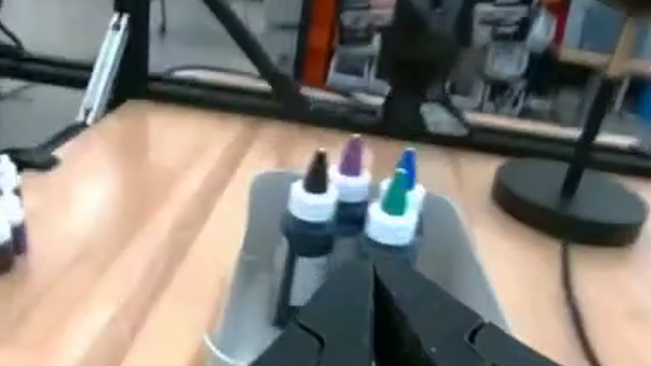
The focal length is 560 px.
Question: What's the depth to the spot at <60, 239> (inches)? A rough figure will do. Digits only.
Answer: 16

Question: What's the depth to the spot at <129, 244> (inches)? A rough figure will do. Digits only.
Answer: 17

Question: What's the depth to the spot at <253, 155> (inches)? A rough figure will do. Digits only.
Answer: 24

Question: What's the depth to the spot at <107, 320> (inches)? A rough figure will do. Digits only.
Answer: 14

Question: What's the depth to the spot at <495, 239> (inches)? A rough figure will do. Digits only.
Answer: 20

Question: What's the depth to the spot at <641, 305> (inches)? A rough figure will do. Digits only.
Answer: 18

